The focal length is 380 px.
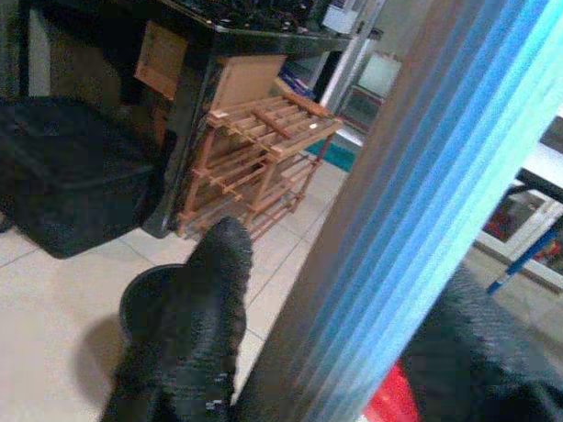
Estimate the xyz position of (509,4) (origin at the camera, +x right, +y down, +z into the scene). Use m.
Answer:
(0.029, -0.026, 0.047)

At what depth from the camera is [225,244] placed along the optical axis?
8.5 cm

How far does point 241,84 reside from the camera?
3.595 feet

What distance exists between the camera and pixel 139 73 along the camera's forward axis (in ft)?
3.399

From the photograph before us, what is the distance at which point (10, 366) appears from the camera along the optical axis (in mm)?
708

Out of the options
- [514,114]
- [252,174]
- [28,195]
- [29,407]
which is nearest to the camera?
[514,114]

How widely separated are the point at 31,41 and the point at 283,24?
0.746m

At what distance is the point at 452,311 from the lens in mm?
66

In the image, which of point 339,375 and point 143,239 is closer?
point 339,375

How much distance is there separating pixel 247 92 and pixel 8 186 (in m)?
0.687

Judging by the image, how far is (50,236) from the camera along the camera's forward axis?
2.879ft

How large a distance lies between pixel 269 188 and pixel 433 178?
1176 mm

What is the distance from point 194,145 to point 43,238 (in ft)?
1.403

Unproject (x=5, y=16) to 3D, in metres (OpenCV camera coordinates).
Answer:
(-0.745, -0.526, 0.999)

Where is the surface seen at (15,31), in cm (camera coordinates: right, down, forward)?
(-74.3, -50.1, 102.9)

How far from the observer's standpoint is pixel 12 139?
0.871 metres

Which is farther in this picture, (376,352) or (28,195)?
(28,195)

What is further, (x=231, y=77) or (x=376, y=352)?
(x=231, y=77)

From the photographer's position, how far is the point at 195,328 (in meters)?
0.062

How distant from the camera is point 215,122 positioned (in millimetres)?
968

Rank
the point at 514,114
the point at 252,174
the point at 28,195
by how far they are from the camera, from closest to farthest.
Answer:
1. the point at 514,114
2. the point at 28,195
3. the point at 252,174

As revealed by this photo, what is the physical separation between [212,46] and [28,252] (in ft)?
2.152

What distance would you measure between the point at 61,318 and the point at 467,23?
94.8 cm
